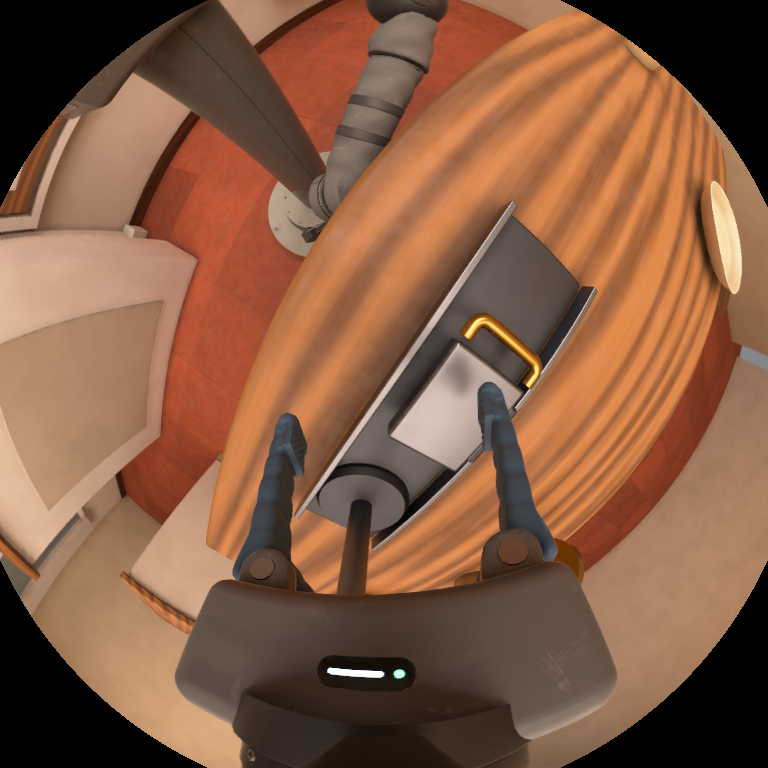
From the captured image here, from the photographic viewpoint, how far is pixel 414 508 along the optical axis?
28.0 cm

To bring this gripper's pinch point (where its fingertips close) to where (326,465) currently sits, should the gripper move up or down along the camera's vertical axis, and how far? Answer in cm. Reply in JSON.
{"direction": "down", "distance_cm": 6.5}

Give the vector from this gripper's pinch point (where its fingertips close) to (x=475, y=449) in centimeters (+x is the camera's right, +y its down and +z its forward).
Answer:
(8.0, 3.6, 4.1)

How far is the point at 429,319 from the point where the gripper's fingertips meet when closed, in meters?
0.086

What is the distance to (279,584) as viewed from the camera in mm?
54

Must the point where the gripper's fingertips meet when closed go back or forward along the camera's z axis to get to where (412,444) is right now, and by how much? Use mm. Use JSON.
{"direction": "forward", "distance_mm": 40}

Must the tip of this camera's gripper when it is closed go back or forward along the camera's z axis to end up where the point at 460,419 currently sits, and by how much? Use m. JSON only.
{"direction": "forward", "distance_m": 0.031}

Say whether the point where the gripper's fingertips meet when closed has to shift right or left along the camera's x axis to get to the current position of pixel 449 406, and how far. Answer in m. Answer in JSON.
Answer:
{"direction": "right", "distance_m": 0.050}

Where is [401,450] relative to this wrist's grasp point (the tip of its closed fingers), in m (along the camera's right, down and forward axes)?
(0.016, 0.048, 0.092)

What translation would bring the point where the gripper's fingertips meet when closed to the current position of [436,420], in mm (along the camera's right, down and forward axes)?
(41, 6, 31)

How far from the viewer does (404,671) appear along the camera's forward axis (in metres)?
0.025

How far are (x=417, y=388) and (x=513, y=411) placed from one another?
0.088m

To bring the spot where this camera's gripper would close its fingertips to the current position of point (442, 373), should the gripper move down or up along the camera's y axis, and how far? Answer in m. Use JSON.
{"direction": "up", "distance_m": 0.032}

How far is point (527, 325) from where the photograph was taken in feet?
0.711

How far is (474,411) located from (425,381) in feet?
0.163

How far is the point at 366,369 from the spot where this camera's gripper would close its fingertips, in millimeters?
82

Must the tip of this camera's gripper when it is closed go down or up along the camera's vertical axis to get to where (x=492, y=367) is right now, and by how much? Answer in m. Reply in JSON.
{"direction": "up", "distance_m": 0.037}

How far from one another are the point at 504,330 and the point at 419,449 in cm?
12.2

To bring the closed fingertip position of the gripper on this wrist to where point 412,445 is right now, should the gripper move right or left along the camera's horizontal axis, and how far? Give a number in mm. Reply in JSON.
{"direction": "right", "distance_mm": 22}

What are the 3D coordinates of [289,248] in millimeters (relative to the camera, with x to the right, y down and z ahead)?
(-412, -591, 951)
